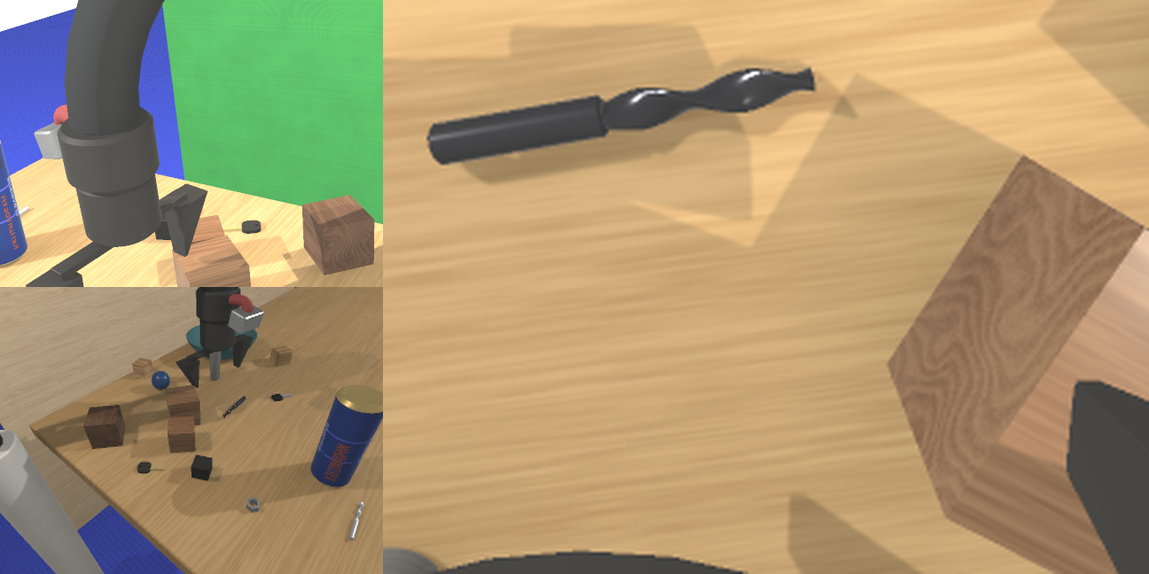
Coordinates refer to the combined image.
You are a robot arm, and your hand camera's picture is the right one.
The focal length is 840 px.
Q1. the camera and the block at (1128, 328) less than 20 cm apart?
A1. Yes.

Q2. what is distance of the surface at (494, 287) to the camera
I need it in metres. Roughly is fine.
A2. 0.17 m.

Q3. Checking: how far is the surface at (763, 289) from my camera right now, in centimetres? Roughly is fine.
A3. 18 cm.

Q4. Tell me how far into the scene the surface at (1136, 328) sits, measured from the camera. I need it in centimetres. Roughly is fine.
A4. 12 cm.

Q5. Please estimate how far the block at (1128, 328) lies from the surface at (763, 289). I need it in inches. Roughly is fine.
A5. 3 in.

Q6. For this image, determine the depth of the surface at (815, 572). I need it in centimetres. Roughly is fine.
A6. 20 cm.

